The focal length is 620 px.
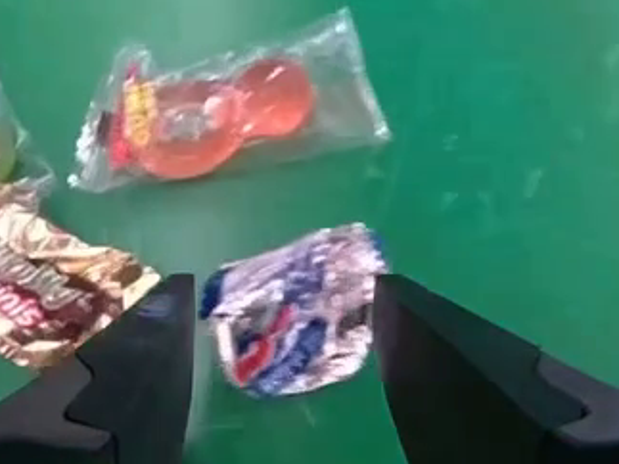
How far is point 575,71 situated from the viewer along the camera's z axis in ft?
0.537

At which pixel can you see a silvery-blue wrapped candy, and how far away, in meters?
(294, 307), 0.128 meters

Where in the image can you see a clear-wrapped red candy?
[217,102]

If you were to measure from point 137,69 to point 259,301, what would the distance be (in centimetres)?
7.1

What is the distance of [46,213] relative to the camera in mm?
142

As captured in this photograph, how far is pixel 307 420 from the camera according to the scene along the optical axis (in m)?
0.134

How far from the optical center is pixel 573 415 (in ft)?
0.216

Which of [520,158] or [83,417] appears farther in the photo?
[520,158]

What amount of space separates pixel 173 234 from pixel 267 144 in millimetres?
31

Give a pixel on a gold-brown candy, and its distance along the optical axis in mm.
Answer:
(29, 278), 125 mm

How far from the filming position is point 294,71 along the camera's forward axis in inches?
6.20

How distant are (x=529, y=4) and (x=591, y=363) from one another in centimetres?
9.2

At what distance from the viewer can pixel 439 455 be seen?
0.283 feet

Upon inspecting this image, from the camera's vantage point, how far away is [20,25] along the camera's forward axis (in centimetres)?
15.8

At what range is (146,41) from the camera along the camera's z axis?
159mm

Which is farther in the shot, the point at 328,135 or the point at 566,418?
the point at 328,135

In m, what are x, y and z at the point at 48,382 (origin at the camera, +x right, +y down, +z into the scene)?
(-0.028, 0.016, 0.065)

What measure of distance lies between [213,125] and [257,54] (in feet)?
0.081

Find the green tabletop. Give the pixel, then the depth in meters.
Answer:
(587,91), 0.162 meters

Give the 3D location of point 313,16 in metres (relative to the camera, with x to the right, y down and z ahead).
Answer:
(0.001, -0.057, 0.164)

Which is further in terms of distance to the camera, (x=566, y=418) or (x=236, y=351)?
(x=236, y=351)
